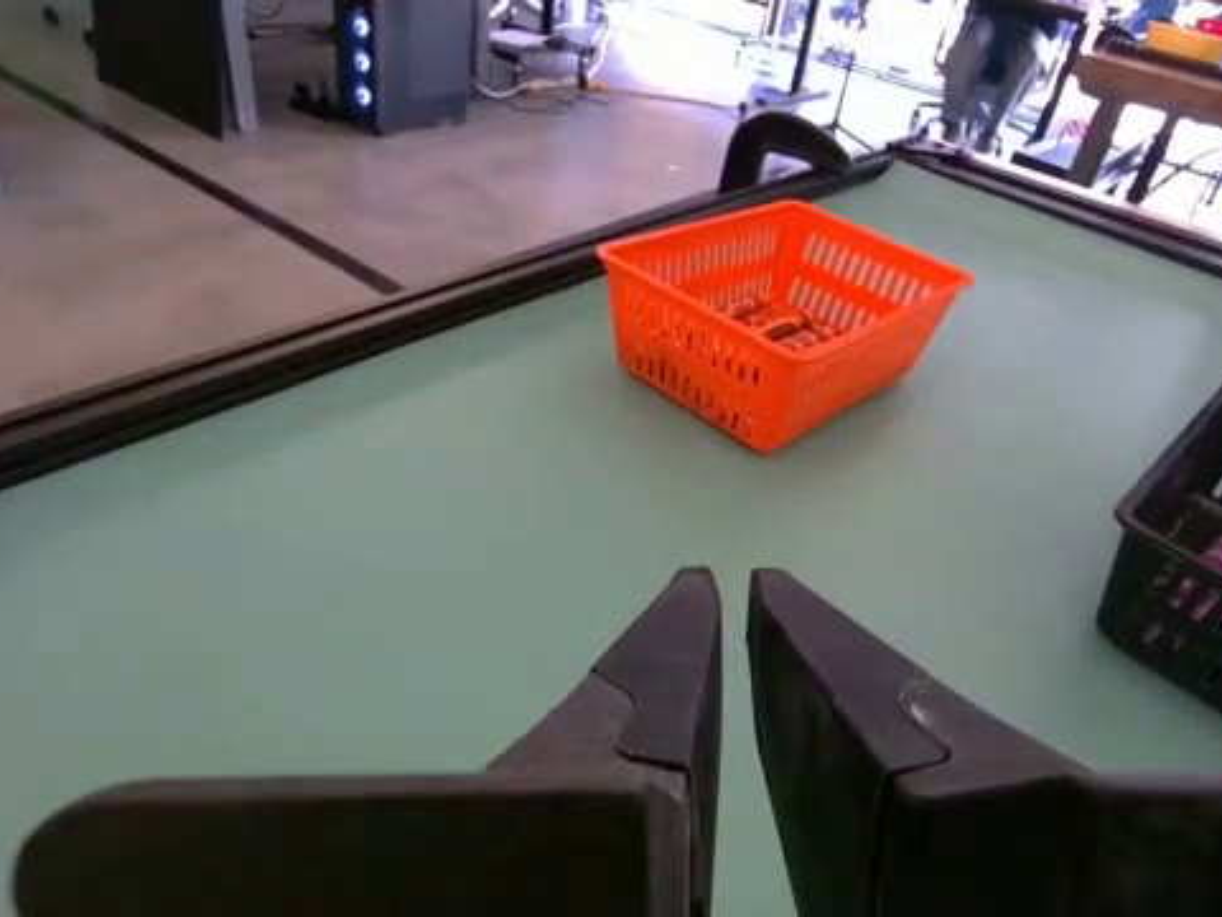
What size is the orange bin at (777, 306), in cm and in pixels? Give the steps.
Actual size ≈ 17.1 cm
Edges: (622, 362), (972, 280)
Size in the image = √((972 - 622)² + (362 - 280)²) = 359 px
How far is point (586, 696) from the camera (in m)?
0.071
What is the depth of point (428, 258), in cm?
214.9
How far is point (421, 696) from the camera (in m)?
0.227
